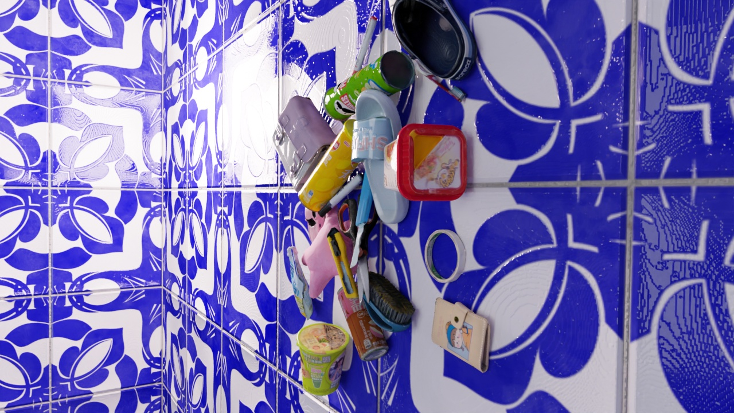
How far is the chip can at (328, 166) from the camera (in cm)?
107.5
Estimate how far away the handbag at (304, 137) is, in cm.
119.7
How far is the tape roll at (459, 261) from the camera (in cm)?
85.1
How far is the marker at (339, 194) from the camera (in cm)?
108.5
